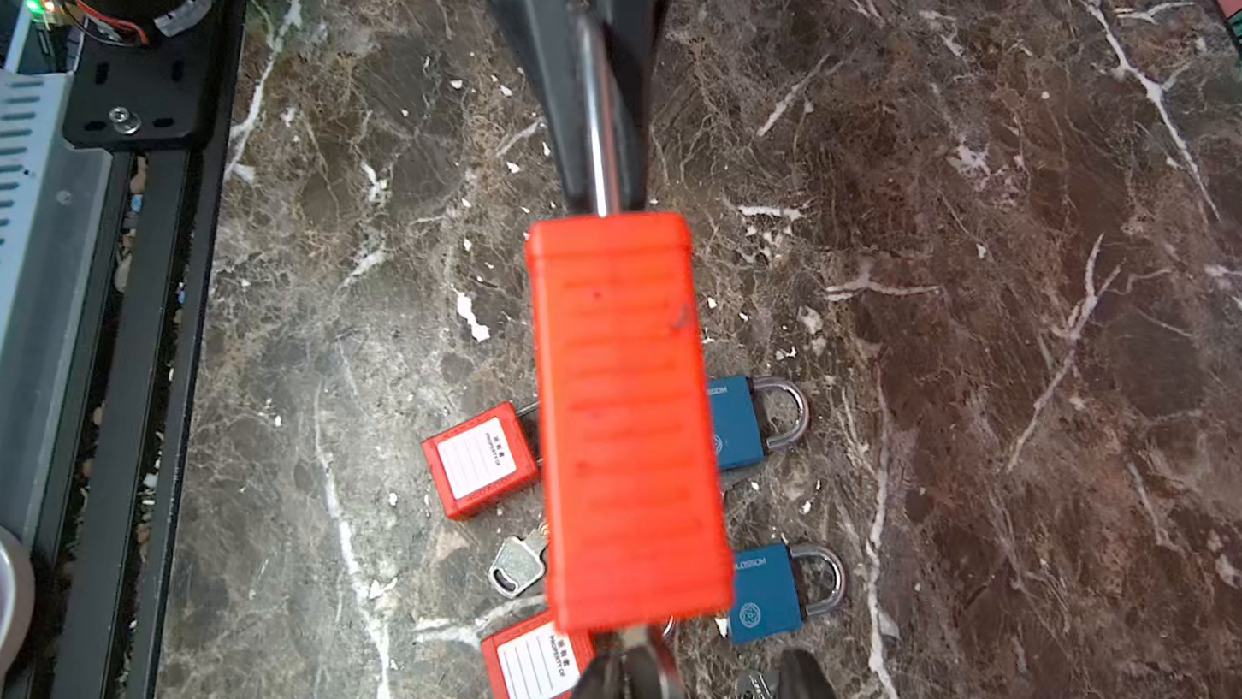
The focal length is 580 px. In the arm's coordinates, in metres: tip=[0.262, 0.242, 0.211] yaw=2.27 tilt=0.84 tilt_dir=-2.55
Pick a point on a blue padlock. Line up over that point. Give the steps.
Blue padlock: at (767, 608)
Where the gripper would land: (688, 681)
Gap right in the picture ≈ 0.059 m
Gap up in the picture ≈ 0.004 m
Picture right, in the arm's axes = (cos(yaw), sin(yaw)) = (cos(2.27), sin(2.27)) = (-0.644, 0.765)
Picture up, in the arm's axes = (-sin(yaw), cos(yaw)) = (-0.765, -0.644)
Move = gap right × picture right + gap up × picture up = 0.059 × (-0.644, 0.765) + 0.004 × (-0.765, -0.644) = (-0.041, 0.043) m
New position = tip + move = (0.262, 0.242) + (-0.041, 0.043) = (0.221, 0.285) m
Distance to move = √((-0.041)² + 0.043²) = 0.059 m
Lined up before moving (within 0.02 m)? 0.059 ≥ 0.02, so no
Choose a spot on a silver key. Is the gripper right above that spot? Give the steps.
Silver key: at (517, 569)
Where the gripper would land: (688, 681)
Gap right in the picture ≈ -0.061 m
Gap up in the picture ≈ 0.022 m
Picture right, in the arm's axes = (cos(yaw), sin(yaw)) = (cos(2.27), sin(2.27)) = (-0.644, 0.765)
Picture up, in the arm's axes = (-sin(yaw), cos(yaw)) = (-0.765, -0.644)
Move = gap right × picture right + gap up × picture up = -0.061 × (-0.644, 0.765) + 0.022 × (-0.765, -0.644) = (0.022, -0.061) m
New position = tip + move = (0.262, 0.242) + (0.022, -0.061) = (0.284, 0.181) m
Distance to move = √(0.022² + (-0.061)²) = 0.065 m
Lined up (within 0.02 m)? 0.065 ≥ 0.02, so no
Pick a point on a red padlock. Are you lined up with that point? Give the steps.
Red padlock: at (482, 462)
Where the gripper would land: (688, 681)
Gap right in the picture ≈ -0.079 m
Gap up in the picture ≈ 0.068 m
Picture right, in the arm's axes = (cos(yaw), sin(yaw)) = (cos(2.27), sin(2.27)) = (-0.644, 0.765)
Picture up, in the arm's axes = (-sin(yaw), cos(yaw)) = (-0.765, -0.644)
Move = gap right × picture right + gap up × picture up = -0.079 × (-0.644, 0.765) + 0.068 × (-0.765, -0.644) = (-0.001, -0.104) m
New position = tip + move = (0.262, 0.242) + (-0.001, -0.104) = (0.261, 0.138) m
Distance to move = √((-0.001)² + (-0.104)²) = 0.104 m
Lined up (within 0.02 m)? 0.104 ≥ 0.02, so no
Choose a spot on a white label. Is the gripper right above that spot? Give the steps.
White label: at (540, 662)
Where the gripper would land: (688, 681)
Gap right in the picture ≈ -0.045 m
Gap up in the picture ≈ -0.015 m, ignoring height (the point only appears above the landing spot because of the viewpoint)
Picture right, in the arm's axes = (cos(yaw), sin(yaw)) = (cos(2.27), sin(2.27)) = (-0.644, 0.765)
Picture up, in the arm's axes = (-sin(yaw), cos(yaw)) = (-0.765, -0.644)
Move = gap right × picture right + gap up × picture up = -0.045 × (-0.644, 0.765) + (-0.015) × (-0.765, -0.644) = (0.040, -0.025) m
New position = tip + move = (0.262, 0.242) + (0.040, -0.025) = (0.302, 0.217) m
Distance to move = √(0.040² + (-0.025)²) = 0.047 m
Lined up (within 0.02 m)? 0.047 ≥ 0.02, so no
